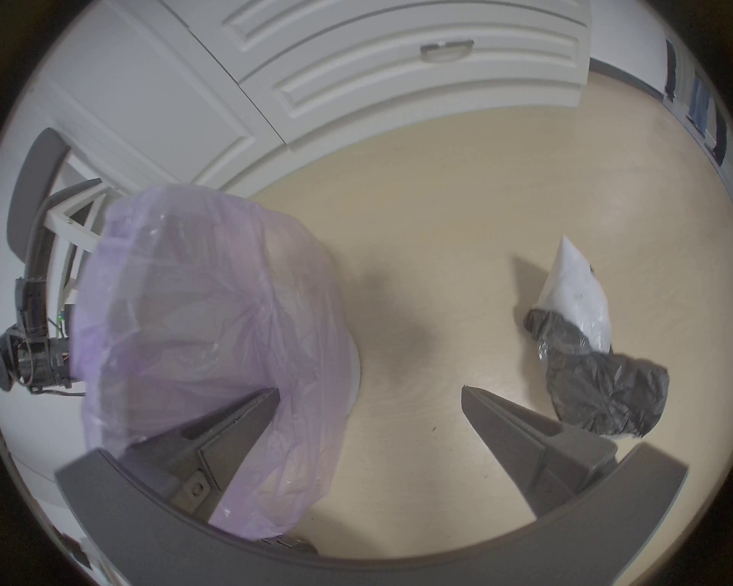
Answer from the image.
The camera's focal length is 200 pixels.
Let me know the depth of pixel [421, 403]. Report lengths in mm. 204 millimeters
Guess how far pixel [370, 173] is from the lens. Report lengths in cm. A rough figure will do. 36 centimeters
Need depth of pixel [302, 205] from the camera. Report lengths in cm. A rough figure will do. 40 centimeters
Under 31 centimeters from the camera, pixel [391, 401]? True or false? true
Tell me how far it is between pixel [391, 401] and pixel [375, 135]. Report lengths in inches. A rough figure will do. 21 inches
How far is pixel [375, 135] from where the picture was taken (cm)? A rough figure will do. 40 centimeters
